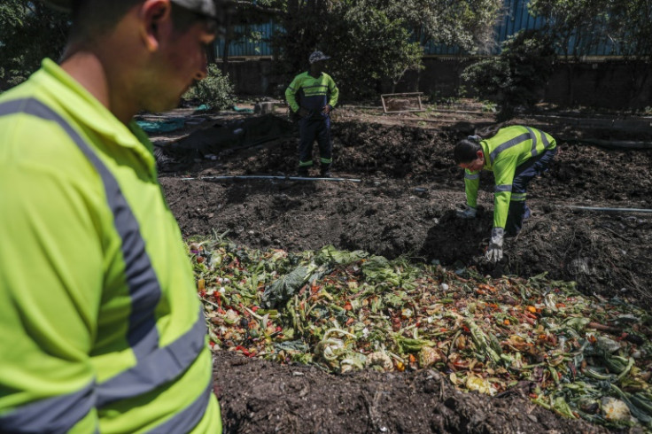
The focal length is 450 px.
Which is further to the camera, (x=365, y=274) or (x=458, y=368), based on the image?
(x=365, y=274)

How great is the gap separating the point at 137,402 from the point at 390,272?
12.9ft

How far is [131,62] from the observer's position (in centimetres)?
86

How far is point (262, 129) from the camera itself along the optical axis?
419 inches

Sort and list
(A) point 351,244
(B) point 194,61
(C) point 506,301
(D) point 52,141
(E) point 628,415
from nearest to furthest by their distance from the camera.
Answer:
1. (D) point 52,141
2. (B) point 194,61
3. (E) point 628,415
4. (C) point 506,301
5. (A) point 351,244

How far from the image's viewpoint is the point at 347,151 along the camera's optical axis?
31.3ft

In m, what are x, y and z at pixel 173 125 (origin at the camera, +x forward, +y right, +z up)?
(12.84, -4.37, 2.62)

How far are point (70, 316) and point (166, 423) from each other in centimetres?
40

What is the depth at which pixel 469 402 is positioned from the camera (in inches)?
117

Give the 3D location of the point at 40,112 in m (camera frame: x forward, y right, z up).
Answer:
(0.70, -0.45, 0.16)

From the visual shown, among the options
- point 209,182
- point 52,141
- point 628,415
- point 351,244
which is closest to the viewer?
point 52,141

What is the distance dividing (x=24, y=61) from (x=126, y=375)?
1755cm

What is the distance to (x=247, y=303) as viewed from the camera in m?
4.38

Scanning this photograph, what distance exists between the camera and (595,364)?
11.5 ft

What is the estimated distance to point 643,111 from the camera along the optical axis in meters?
11.7

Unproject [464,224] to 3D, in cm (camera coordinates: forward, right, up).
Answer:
(543, 168, -9)

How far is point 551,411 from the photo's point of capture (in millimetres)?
3033

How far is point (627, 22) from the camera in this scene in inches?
435

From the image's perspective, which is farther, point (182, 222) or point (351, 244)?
point (182, 222)

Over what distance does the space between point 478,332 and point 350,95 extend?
865cm

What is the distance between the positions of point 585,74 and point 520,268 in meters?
11.1

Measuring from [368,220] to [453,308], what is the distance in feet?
6.49

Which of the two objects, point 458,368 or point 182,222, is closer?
point 458,368
